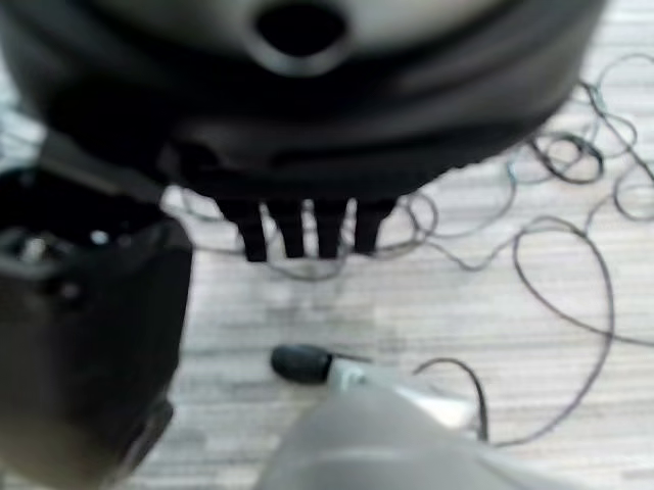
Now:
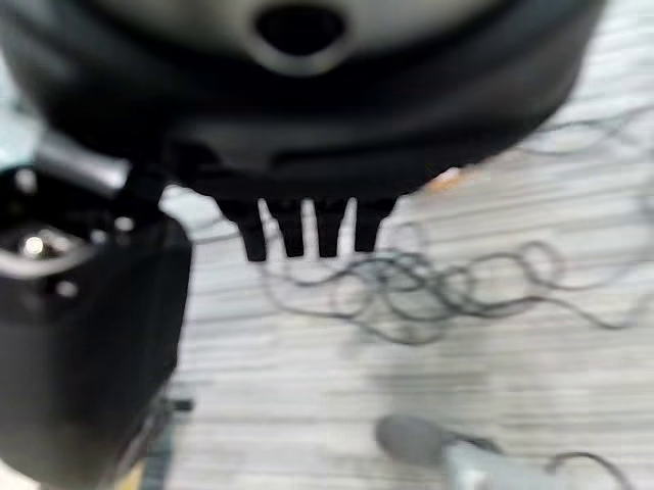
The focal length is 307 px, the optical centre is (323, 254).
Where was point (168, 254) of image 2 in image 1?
on the gripper
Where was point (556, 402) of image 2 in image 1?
[421, 327]
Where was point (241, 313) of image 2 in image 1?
hidden
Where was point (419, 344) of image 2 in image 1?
[316, 280]
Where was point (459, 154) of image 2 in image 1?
on the gripper
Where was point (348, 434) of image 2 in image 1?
[244, 363]
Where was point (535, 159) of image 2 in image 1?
hidden
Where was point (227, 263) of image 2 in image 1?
hidden
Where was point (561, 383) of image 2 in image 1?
[427, 311]
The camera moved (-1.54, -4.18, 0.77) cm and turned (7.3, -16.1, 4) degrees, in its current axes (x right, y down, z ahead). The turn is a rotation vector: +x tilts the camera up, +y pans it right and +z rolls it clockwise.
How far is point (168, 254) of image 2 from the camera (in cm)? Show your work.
In image 1: it moves with the camera, so can't triangulate
Depth ≈ 9.3 cm
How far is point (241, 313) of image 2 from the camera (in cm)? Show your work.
In image 1: hidden, so can't triangulate
Depth ≈ 69.6 cm
